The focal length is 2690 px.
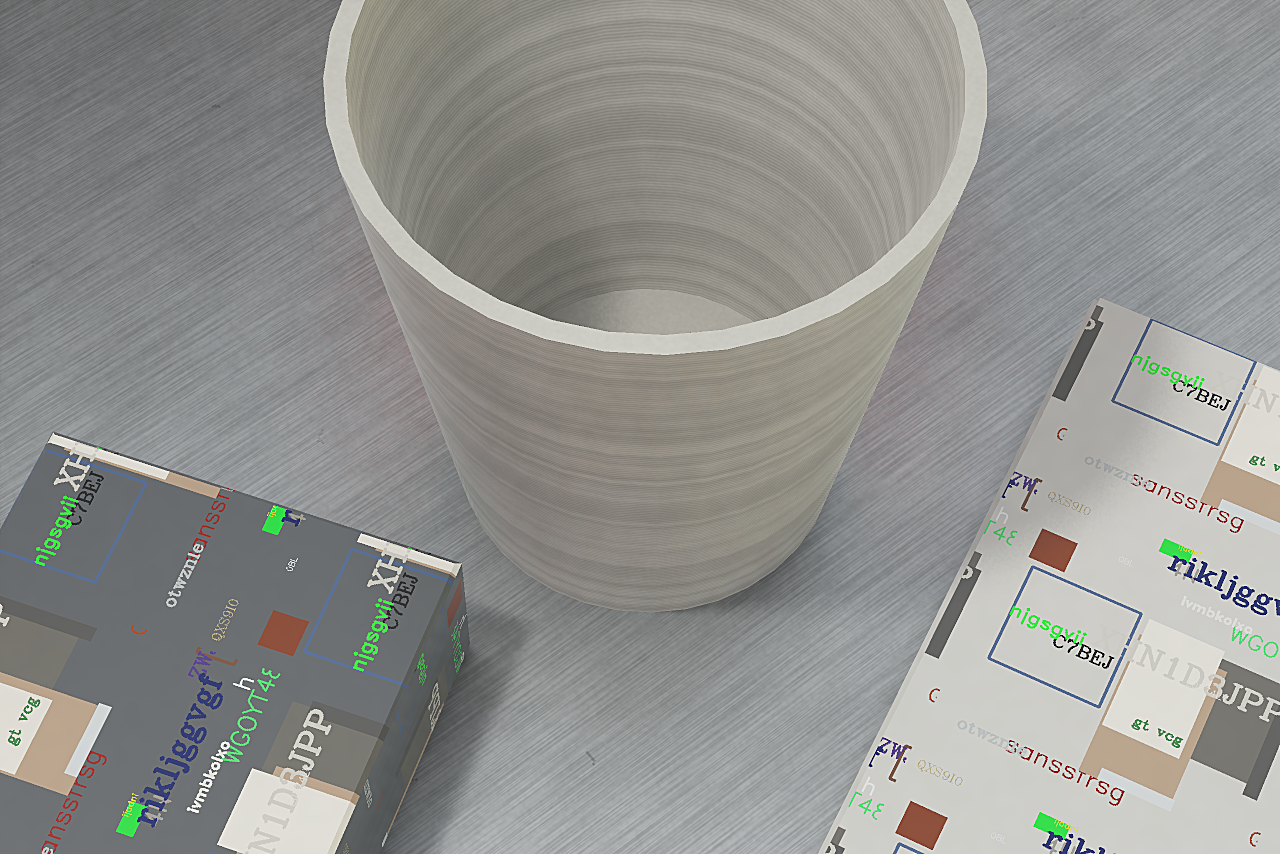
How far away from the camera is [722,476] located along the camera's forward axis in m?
0.38

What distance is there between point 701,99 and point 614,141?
1.7cm

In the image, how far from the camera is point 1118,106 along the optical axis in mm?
487

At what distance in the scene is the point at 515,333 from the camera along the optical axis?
1.131 feet

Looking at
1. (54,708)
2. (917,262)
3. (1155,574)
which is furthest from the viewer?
(1155,574)

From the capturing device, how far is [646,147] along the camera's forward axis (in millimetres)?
434

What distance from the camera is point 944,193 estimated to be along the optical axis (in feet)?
1.16

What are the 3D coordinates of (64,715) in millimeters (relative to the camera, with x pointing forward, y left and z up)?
(392, 84, -42)

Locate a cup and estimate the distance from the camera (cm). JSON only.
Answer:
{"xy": [657, 233], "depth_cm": 45.0}

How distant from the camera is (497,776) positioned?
41.9 cm

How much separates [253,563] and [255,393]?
0.06 m

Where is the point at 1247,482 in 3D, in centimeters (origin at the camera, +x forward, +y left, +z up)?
(43.3, -9.8, -0.9)

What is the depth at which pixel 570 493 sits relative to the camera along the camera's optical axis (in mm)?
391

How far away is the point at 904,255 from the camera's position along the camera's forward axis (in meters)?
0.35

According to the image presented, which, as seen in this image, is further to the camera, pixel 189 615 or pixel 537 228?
pixel 537 228

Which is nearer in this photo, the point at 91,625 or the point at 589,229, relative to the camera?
the point at 91,625

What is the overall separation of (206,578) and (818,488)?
94mm

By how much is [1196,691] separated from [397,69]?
15.4cm
